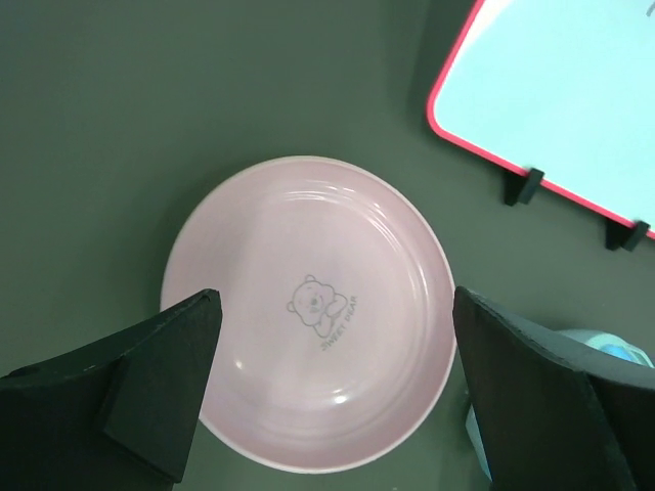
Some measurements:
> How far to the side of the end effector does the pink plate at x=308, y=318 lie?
1.8 centimetres left
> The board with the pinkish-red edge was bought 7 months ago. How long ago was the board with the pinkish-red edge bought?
7 months ago
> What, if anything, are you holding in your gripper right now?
Nothing is clearly held
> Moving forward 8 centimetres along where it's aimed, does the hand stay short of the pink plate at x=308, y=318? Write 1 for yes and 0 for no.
0
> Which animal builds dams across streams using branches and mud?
Beavers build dams across streams using branches and mud.
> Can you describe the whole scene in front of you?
A round pink dish with a small bear drawing and the words 'SWEET BEAR' sits on a dark green surface. At the upper right is a pale board with a pinkish-red edge and black clips, and a light blue object is partly hidden at the lower right. Dark gripper fingers reach in from the left and right.
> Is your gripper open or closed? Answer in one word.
Open
